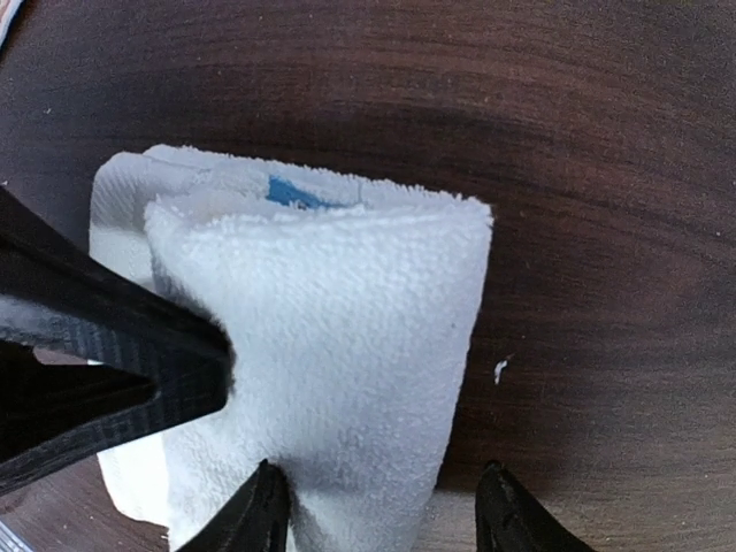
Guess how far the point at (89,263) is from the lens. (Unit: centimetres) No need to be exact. 6 cm
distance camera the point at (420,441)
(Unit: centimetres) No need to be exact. 8 cm
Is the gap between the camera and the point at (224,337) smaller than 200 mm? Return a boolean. True
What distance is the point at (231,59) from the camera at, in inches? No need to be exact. 4 in
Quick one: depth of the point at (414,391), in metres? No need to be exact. 0.07 m
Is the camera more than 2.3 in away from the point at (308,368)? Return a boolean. True
